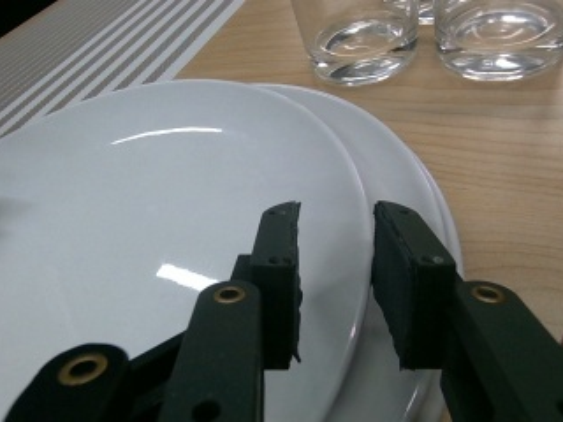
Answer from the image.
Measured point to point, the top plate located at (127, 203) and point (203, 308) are 5 inches apart.
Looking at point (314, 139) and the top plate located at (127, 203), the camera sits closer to point (314, 139).
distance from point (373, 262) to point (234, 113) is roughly 5 inches
